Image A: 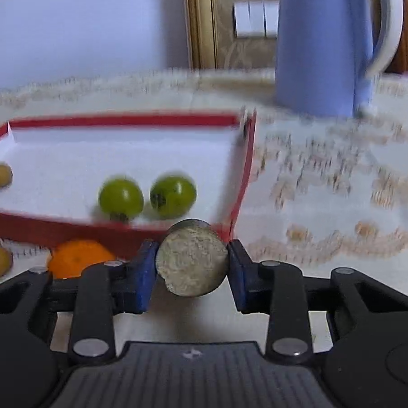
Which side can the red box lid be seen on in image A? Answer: left
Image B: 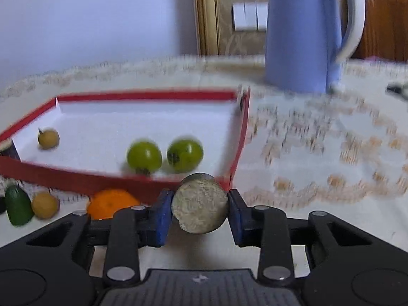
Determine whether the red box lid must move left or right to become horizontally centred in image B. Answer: right
